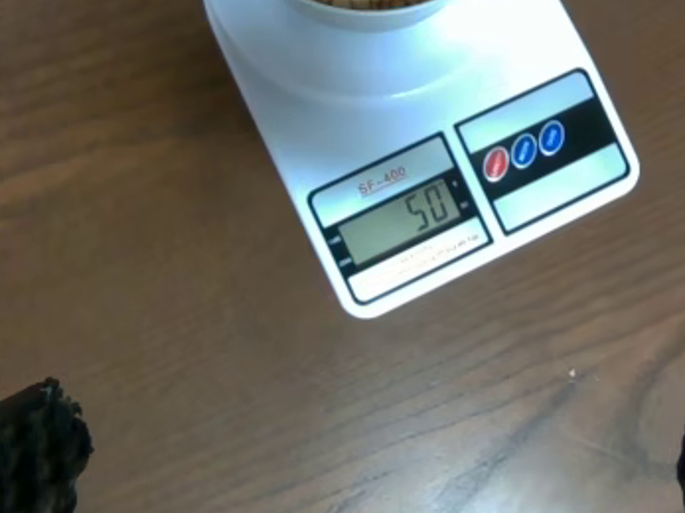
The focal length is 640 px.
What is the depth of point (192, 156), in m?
0.303
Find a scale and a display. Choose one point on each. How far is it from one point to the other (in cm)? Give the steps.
Scale: pixel (443, 131), depth ≈ 28.8 cm
Display: pixel (419, 212), depth ≈ 28.6 cm
Difference across the image ≈ 3.8 cm
Depth difference = 28.8 - 28.6 = 0.2 cm
Total distance = sqrt(difference across the image^2 + depth difference^2) = sqrt(3.8^2 + 0.2^2) = 3.8 cm
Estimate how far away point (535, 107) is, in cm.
29.3
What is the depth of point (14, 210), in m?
0.295
